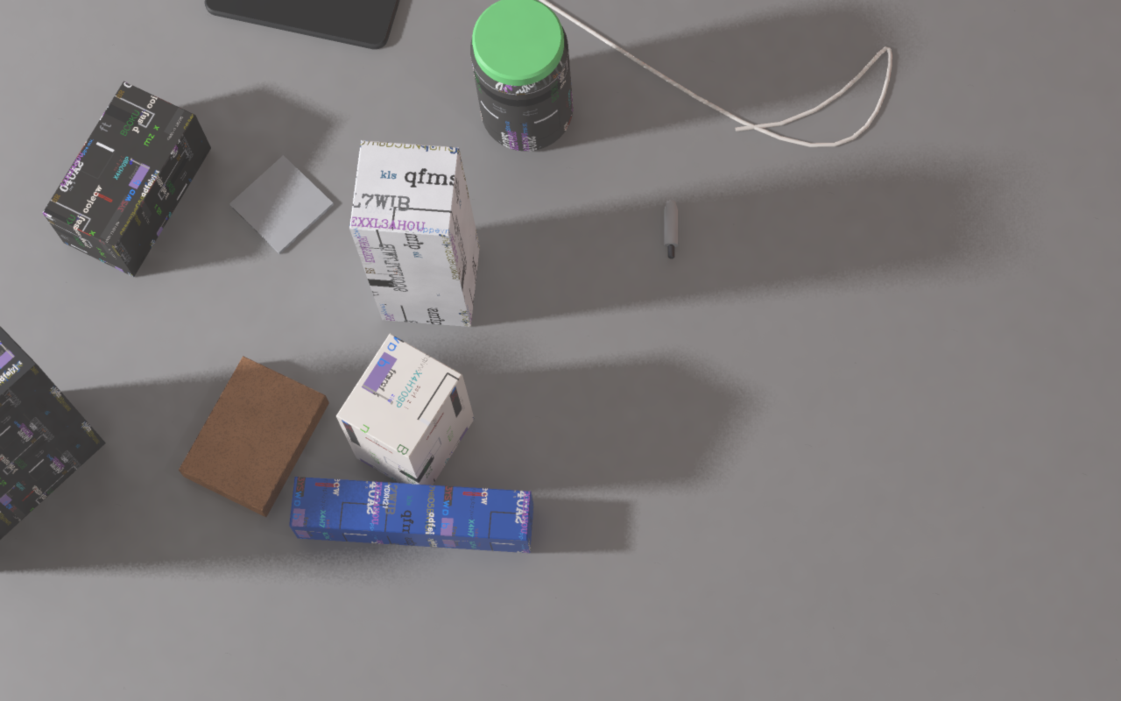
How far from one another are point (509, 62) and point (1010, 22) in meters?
0.45

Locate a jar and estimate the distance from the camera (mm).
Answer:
[522, 74], 1703 mm

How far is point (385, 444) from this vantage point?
1.64 m

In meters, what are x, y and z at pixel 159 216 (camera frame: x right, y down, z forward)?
(-0.327, -0.109, 1.808)

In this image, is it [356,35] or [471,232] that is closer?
[471,232]

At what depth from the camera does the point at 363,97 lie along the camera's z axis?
1.86 meters

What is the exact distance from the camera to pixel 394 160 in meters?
1.61

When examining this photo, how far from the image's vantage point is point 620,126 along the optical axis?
183.9cm

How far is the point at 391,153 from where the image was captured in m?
1.61

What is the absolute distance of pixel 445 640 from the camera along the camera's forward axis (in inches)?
67.42

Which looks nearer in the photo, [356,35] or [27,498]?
[27,498]

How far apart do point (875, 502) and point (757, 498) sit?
3.61 inches

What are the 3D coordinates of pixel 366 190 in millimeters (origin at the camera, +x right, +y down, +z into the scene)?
(-141, -116, 1606)

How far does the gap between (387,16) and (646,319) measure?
0.35m

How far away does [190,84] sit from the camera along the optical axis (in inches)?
73.47

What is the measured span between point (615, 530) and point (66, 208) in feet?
1.66

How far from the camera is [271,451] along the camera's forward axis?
68.52 inches

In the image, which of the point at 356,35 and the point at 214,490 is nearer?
the point at 214,490
